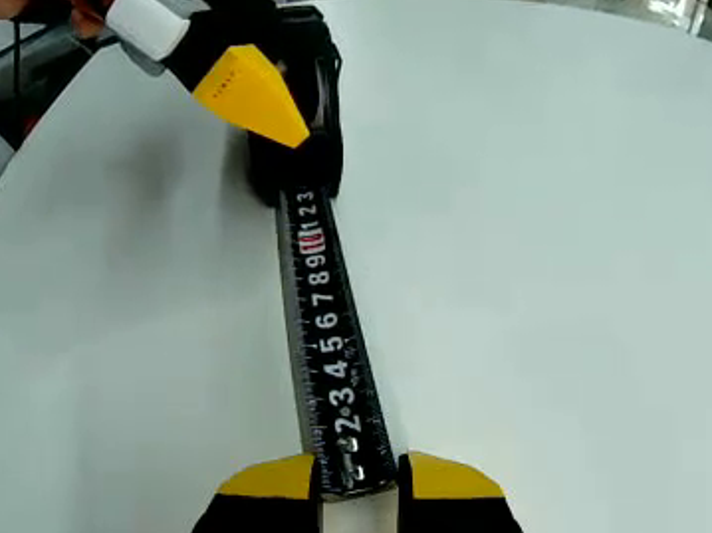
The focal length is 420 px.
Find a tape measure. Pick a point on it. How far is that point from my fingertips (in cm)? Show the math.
Where the fingertips would meet: at (374, 439), depth: about 12.5 cm
Tape measure: at (338, 395), depth: about 12.9 cm
Forward = object depth - fingertip depth = 12.9 - 12.5 = 0.4 cm
Right of the fingertips: about -1.2 cm
Down from the fingertips: about -1.4 cm
Total distance = sqrt(forward^2 + right^2 + down^2) = sqrt(0.4^2 + (-1.2)^2 + (-1.4)^2) = 1.9 cm
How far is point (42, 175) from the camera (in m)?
0.246
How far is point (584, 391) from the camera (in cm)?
13.9
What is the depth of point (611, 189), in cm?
21.7
